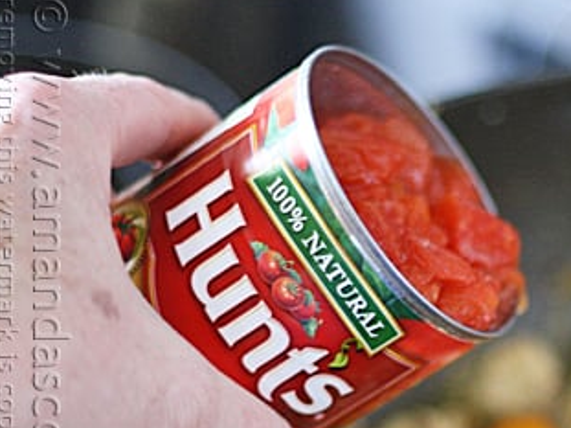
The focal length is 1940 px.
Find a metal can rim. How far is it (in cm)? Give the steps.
Location: (347, 206)
Edges: (325, 48), (461, 338)
Size in the image = sqrt((461 - 325)^2 + (338 - 48)^2) = 320 px
Real size ≈ 6.8 cm
Distance = focal length * real size / size in the image = 1940 * 6.8 / 320 = 41.2 cm
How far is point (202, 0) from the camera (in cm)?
59.5
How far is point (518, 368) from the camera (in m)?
0.62
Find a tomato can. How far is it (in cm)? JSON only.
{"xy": [274, 281], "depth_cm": 41.8}
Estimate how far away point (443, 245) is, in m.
0.44
